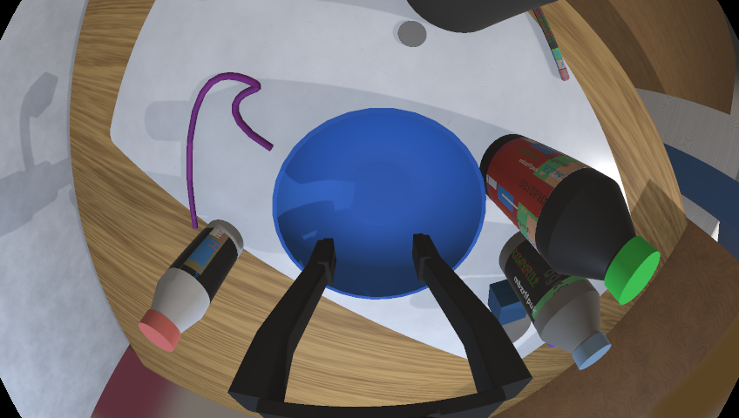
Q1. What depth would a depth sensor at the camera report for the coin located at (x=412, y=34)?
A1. 14.3 cm.

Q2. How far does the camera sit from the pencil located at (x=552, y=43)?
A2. 13.3 cm.

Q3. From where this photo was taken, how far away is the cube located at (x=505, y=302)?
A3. 22.0 cm.

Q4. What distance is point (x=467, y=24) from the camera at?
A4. 11.9 cm.

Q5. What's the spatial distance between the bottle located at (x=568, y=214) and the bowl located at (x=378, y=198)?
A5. 13.6 cm.

